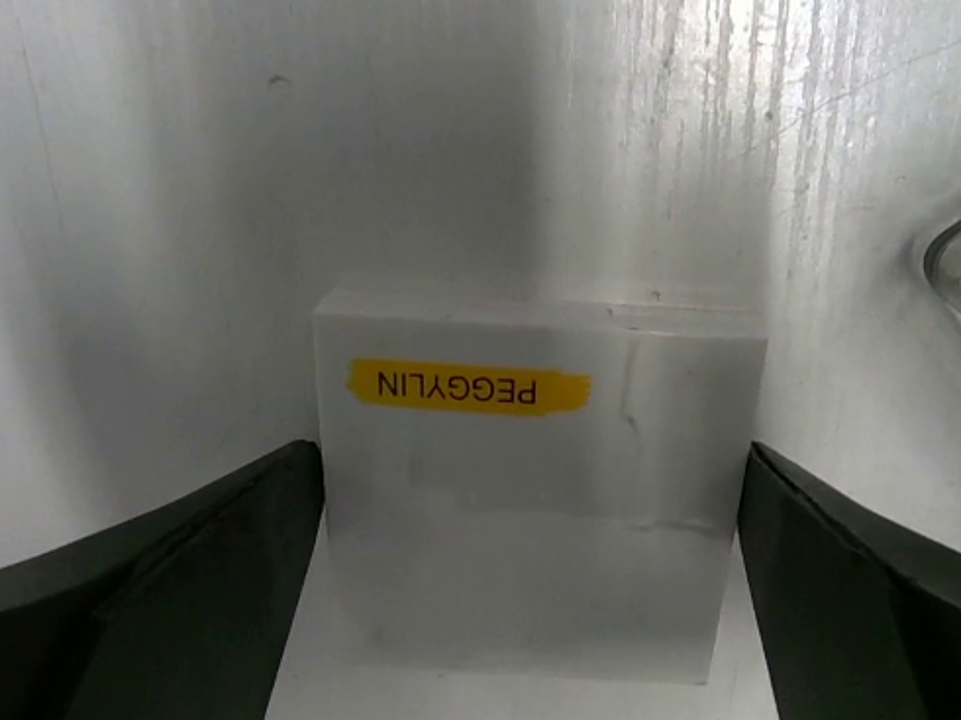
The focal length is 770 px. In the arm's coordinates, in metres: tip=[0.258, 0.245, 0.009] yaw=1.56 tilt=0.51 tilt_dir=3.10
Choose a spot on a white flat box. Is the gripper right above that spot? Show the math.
White flat box: at (597, 558)
Going straight down, the gripper lands at: (527, 458)
Error right in the picture ≈ 0.013 m
Error up in the picture ≈ -0.015 m
Picture right, in the arm's axes = (cos(yaw), sin(yaw)) = (cos(1.56), sin(1.56)) = (0.011, 1.000)
Picture up, in the arm's axes = (-sin(yaw), cos(yaw)) = (-1.000, 0.011)
Move = error right × picture right + error up × picture up = 0.013 × (0.011, 1.000) + (-0.015) × (-1.000, 0.011) = (0.015, 0.013) m
Goal = tip + move = (0.258, 0.245) + (0.015, 0.013) = (0.273, 0.258) m
Distance to move = √(0.015² + 0.013²) = 0.01985 m
Lined up (within 0.02 m)? 0.01985 < 0.02, so yes
